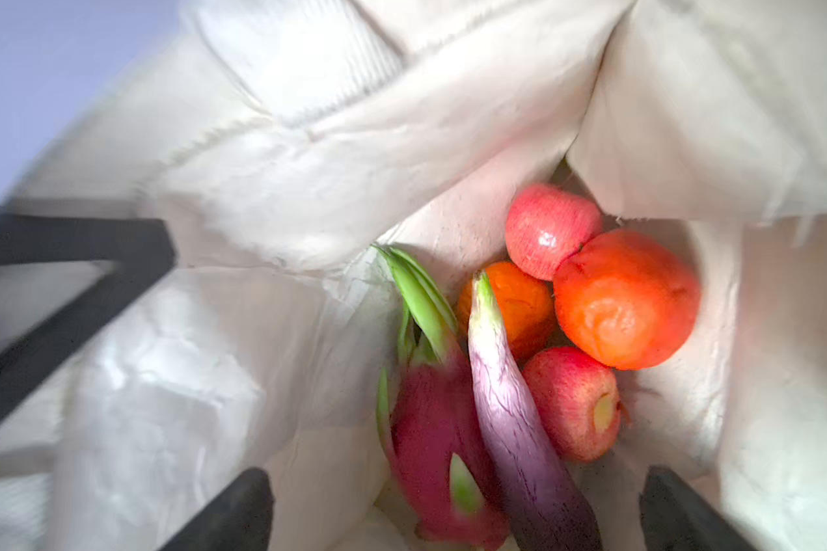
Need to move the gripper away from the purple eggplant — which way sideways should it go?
left
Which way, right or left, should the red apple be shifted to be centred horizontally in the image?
left
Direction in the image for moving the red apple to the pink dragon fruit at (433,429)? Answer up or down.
down
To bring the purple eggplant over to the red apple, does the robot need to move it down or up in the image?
up
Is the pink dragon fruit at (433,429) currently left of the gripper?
yes
